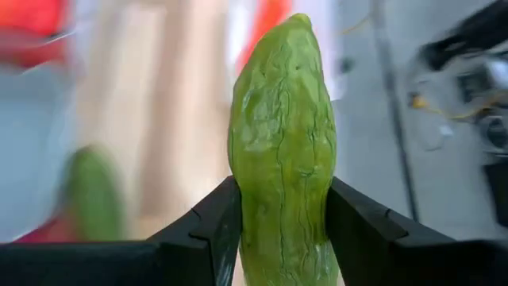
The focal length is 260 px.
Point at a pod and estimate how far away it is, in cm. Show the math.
Pixel: (283, 143)
Opposite edges: (228, 151), (336, 149)
Apparent size = √((336 - 228)² + (151 - 149)²) = 108 px
Actual size ≈ 3.9 cm
Distance = focal length × actual size / apparent size = 260 × 3.9 / 108 = 9.4 cm
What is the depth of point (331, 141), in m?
0.091
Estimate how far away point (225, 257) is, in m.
0.078
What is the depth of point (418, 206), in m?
1.624
